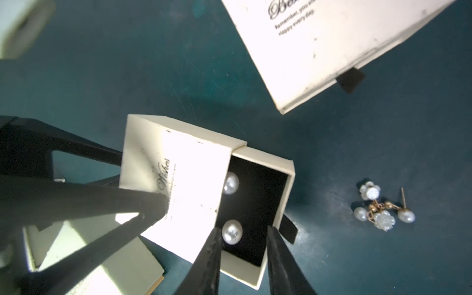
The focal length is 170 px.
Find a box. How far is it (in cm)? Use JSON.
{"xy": [179, 158], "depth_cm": 10.4}
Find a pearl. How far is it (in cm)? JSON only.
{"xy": [231, 231], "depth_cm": 10.3}
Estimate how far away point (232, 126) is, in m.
0.133
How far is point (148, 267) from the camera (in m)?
0.152
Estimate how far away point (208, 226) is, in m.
0.104
